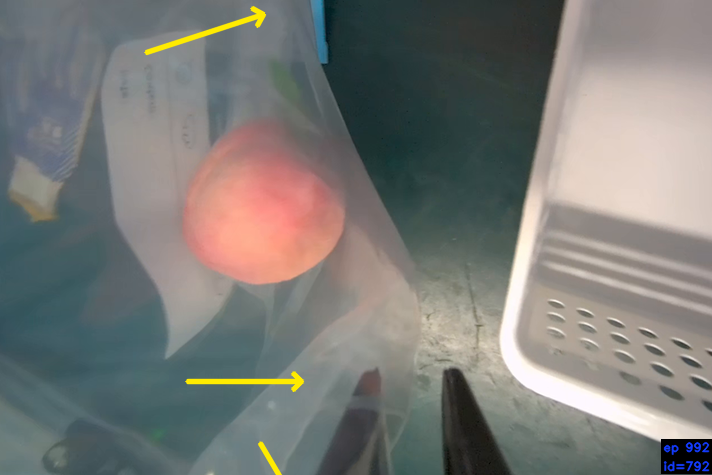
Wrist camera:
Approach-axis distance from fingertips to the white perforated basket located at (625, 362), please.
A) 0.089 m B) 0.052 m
B
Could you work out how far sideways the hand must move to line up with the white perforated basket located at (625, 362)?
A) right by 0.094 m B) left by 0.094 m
A
